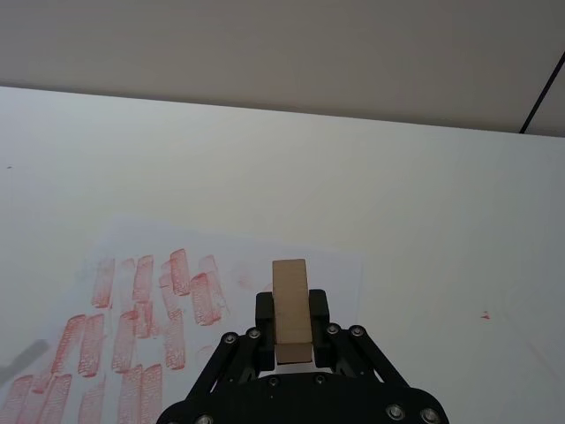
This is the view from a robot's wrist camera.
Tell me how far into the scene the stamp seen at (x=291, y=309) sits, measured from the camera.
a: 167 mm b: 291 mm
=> a
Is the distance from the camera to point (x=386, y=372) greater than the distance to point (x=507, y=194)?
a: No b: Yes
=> a
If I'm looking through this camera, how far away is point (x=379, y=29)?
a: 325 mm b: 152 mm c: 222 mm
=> a
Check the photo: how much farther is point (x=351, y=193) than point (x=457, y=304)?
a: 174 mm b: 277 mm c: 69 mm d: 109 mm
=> c
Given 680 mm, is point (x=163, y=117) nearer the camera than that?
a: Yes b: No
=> a
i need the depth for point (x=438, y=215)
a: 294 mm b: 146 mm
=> a
